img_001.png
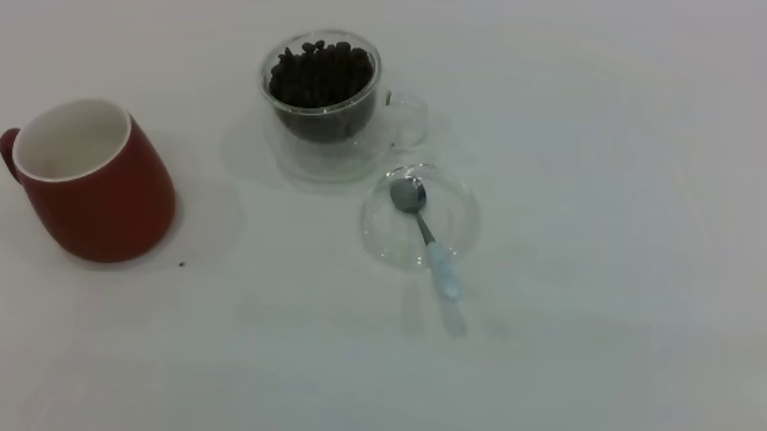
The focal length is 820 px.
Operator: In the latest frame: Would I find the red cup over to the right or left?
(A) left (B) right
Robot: (A)
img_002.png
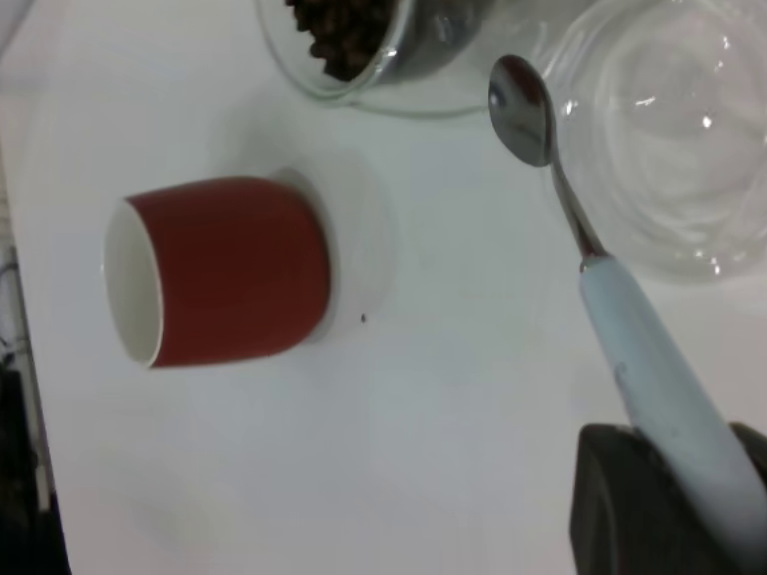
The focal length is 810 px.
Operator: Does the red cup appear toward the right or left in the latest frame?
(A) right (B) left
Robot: (B)
